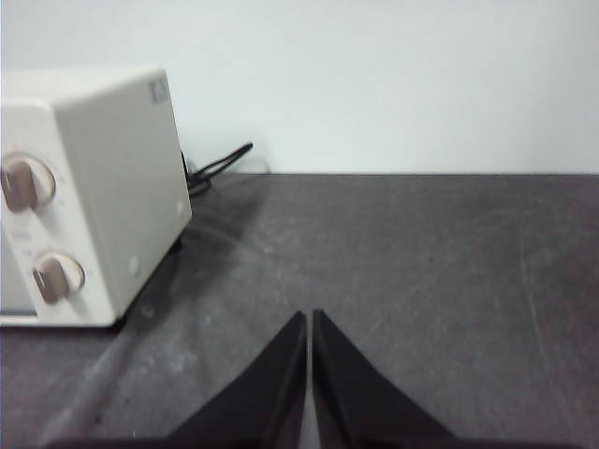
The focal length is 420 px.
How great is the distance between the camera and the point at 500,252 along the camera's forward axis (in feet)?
1.561

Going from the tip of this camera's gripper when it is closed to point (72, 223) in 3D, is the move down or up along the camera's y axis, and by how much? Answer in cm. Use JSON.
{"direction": "up", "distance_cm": 3.0}

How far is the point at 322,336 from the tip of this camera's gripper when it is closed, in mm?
20

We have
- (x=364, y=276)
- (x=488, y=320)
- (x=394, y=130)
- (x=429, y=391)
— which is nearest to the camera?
(x=429, y=391)

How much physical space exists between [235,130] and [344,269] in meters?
0.361

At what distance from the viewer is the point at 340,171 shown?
0.723 metres

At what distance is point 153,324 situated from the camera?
378mm

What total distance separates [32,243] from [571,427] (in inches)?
15.21

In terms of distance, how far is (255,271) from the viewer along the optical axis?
17.78 inches

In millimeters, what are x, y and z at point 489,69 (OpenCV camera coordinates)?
(272, -230, 635)

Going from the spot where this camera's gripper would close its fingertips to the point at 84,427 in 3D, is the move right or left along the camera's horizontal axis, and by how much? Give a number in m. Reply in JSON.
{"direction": "left", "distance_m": 0.150}

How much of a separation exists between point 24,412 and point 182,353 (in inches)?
4.39

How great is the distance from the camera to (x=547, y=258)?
0.461 m

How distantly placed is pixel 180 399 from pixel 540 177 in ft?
2.069

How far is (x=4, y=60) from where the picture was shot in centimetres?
67.4

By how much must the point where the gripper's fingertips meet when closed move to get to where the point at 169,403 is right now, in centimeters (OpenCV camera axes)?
(-9.8, 9.8, 17.6)

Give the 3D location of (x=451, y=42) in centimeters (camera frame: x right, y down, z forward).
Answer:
(21.2, -26.5, 62.2)

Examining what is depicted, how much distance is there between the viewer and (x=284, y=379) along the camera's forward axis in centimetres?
8.4

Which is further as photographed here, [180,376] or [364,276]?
[364,276]

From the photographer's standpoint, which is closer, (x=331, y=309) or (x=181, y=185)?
(x=331, y=309)

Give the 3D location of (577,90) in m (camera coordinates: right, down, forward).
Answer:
(0.409, -0.202, 0.642)

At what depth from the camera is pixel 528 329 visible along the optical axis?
1.178 feet

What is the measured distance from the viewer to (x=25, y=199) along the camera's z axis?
27.8cm

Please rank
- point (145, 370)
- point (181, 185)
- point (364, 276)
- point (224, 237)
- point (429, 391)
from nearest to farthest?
point (429, 391)
point (145, 370)
point (364, 276)
point (181, 185)
point (224, 237)

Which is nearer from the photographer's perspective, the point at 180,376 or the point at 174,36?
the point at 180,376

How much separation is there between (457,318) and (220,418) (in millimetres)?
340

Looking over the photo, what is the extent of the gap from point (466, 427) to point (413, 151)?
1.636ft
